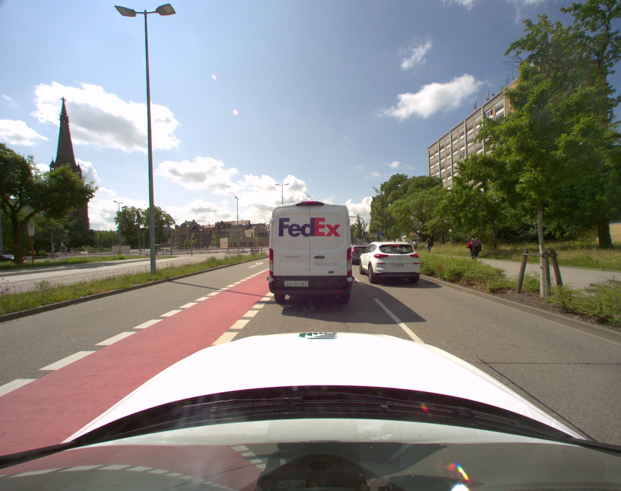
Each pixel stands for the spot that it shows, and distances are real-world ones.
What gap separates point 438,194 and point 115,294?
111ft

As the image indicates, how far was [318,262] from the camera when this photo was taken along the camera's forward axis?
17.6ft

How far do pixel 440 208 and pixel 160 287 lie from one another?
1817 cm

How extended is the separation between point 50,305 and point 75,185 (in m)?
26.2

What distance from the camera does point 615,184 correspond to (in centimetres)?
1158

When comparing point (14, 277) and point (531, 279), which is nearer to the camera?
point (531, 279)

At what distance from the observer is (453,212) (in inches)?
695

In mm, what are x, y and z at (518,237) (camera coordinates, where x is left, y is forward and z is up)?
(-22571, 25794, 713)

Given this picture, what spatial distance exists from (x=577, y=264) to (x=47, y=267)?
1369 inches

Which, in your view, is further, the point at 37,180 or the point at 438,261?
the point at 37,180

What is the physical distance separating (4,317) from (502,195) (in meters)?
11.8

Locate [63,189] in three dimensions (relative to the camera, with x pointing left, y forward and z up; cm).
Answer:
(2443, 2256, 528)

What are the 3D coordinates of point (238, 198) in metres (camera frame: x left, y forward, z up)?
(17.43, 53.27, 10.26)

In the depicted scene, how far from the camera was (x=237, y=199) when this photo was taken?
2096 inches

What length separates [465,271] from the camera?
28.0 ft

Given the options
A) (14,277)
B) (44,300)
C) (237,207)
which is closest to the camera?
(44,300)

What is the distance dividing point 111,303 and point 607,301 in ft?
35.3

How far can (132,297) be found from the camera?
7.02 meters

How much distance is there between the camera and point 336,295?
526 centimetres

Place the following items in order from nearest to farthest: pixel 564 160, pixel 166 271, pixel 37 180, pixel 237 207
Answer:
pixel 564 160 < pixel 166 271 < pixel 37 180 < pixel 237 207

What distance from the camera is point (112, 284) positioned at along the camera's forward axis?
7923 millimetres

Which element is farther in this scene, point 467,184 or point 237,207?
point 237,207

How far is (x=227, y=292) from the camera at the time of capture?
298 inches
